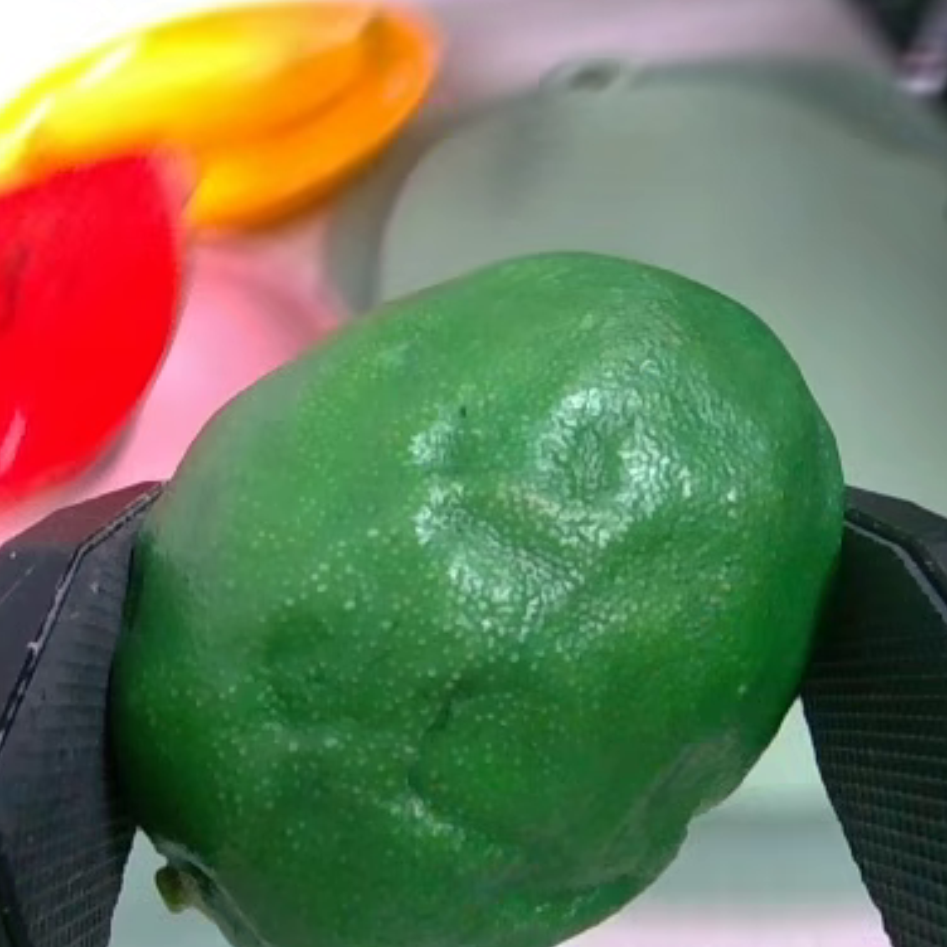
will need to grip the green fruit at (482, 578), how wide is it
(Unit: centimeters) -> 6.6
